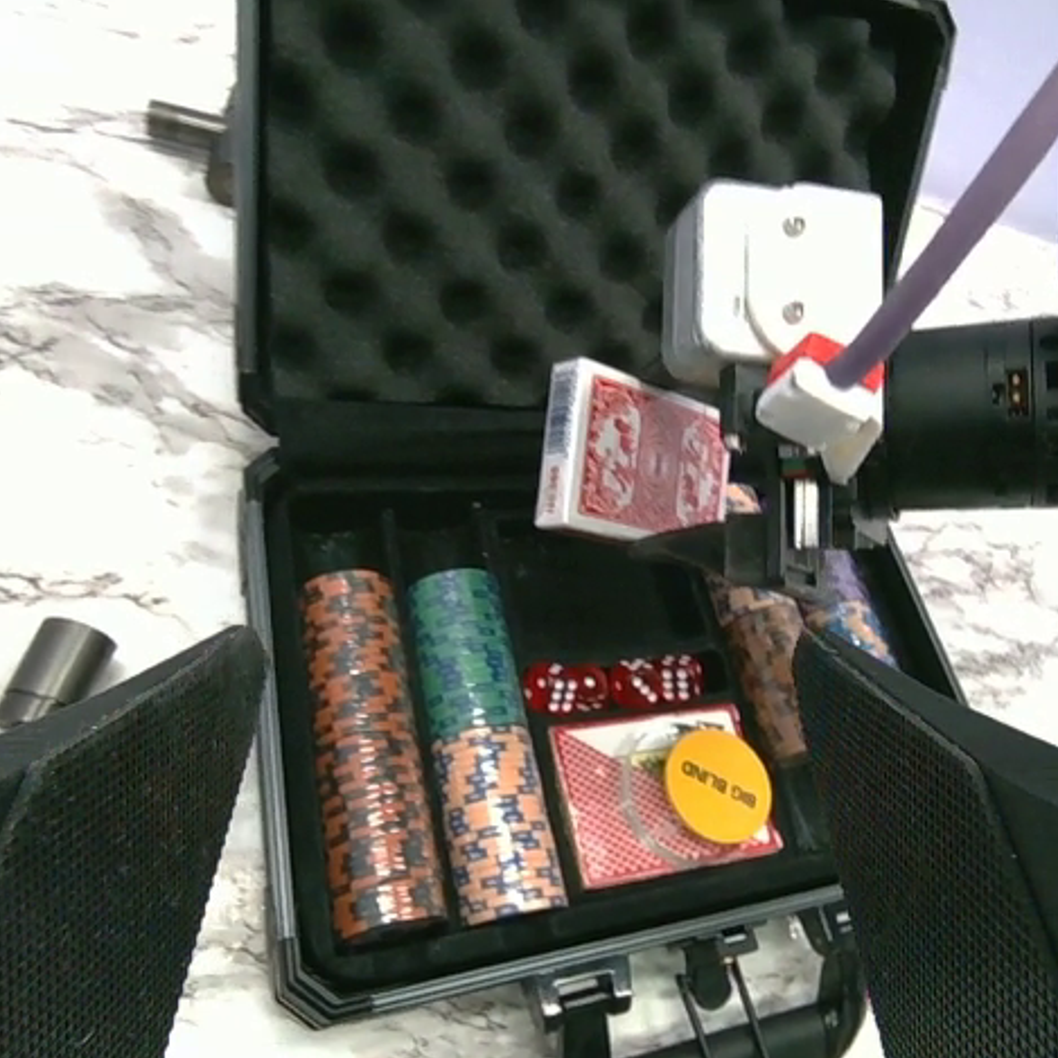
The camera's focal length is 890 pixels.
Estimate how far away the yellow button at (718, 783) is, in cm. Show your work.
Physical span ~ 4.6 cm
Edge pixels: (718, 732), (718, 842)
Apparent span = 842 - 732 = 110 px
Distance from the camera = focal length * physical span / apparent span = 890 * 4.6 / 110 = 37.2 cm
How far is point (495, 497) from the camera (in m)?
0.41
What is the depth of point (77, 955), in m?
0.09
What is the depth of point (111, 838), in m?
0.10
